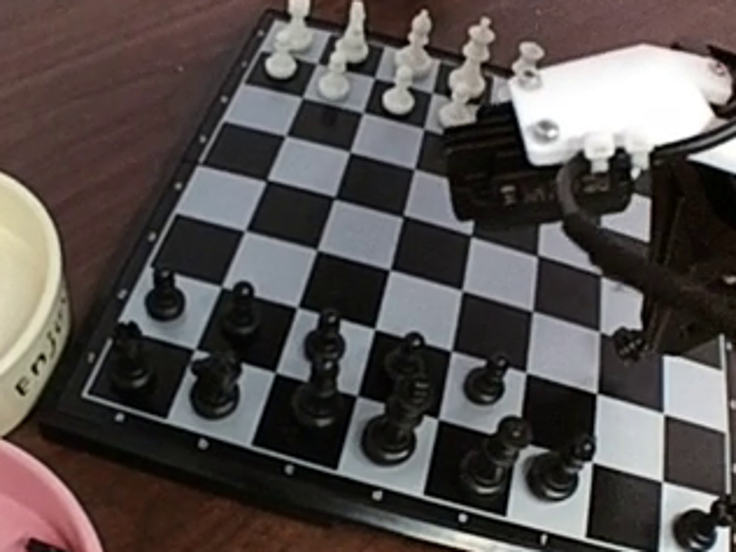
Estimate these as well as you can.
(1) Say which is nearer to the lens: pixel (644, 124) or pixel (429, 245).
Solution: Pixel (644, 124)
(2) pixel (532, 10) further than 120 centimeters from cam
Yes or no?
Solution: No
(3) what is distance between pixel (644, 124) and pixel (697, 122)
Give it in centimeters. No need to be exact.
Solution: 2 centimeters
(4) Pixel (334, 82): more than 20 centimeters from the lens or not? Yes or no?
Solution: Yes
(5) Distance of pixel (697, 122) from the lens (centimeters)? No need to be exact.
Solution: 21 centimeters
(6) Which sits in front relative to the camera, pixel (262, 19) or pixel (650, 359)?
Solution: Pixel (650, 359)
